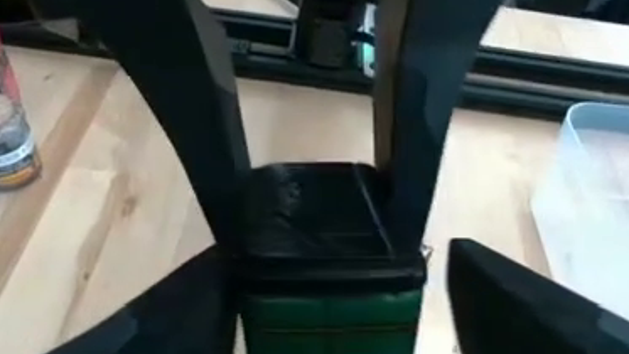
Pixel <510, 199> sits 16.4 in from the camera.
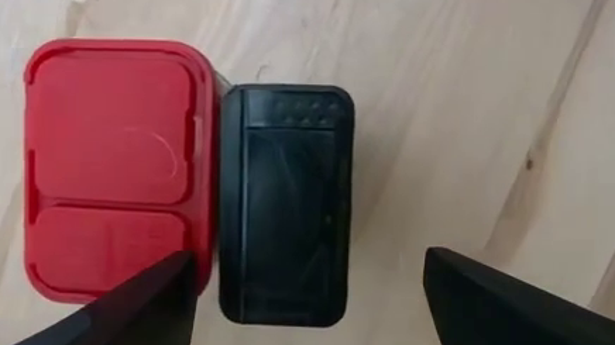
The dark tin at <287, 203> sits 4.0 in from the camera.
